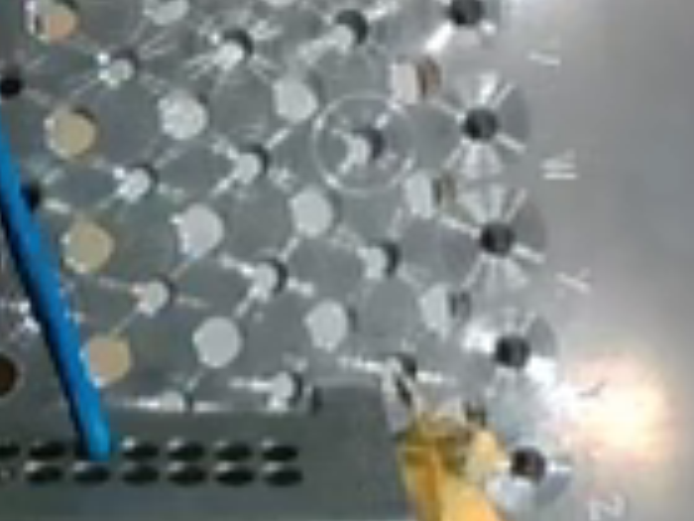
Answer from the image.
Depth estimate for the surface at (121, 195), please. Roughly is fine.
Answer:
27 cm
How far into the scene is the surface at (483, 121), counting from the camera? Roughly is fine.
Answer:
28 cm
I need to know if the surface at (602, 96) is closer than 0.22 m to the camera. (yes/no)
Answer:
No
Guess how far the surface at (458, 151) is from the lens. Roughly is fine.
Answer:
28 cm
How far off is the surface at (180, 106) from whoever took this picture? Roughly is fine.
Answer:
27 cm
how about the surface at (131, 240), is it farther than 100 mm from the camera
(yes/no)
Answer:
Yes
